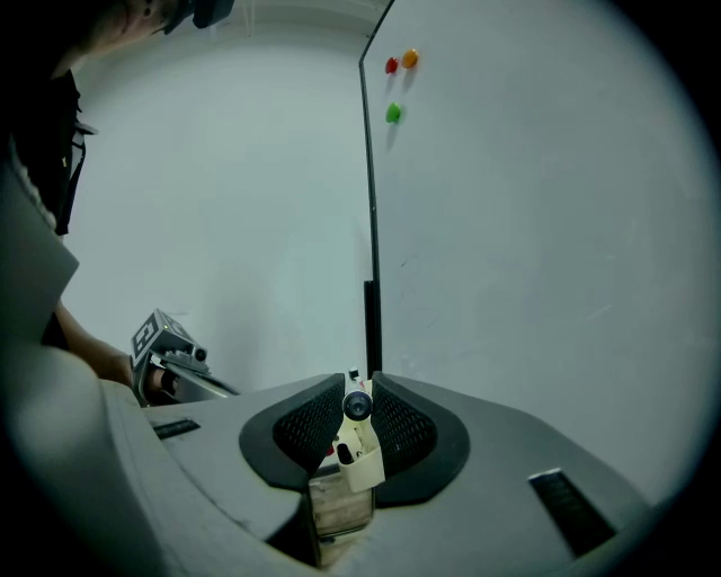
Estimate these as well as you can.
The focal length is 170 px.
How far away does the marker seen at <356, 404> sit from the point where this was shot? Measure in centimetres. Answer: Roughly 9.4 centimetres from the viewpoint.
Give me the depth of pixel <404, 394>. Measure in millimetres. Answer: Depth: 71 millimetres.
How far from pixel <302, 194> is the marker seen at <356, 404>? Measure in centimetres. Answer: It comes to 72.4 centimetres.
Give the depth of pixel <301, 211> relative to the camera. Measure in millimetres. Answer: About 620 millimetres.
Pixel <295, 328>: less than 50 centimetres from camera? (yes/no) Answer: No
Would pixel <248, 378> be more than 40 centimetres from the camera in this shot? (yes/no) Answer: Yes
